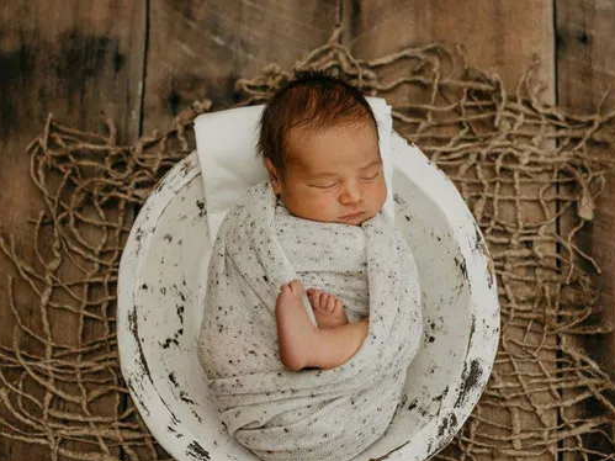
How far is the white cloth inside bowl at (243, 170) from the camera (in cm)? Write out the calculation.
Edge pixels: (200, 173), (391, 152)
Real size ≈ 23.1 cm
Apparent size = √((391 − 200)² + (173 − 152)²) = 192 px
Focal length ≈ 830 px
Depth = focal length × real size ÷ apparent size = 830 × 23.1 ÷ 192 = 99.9 cm
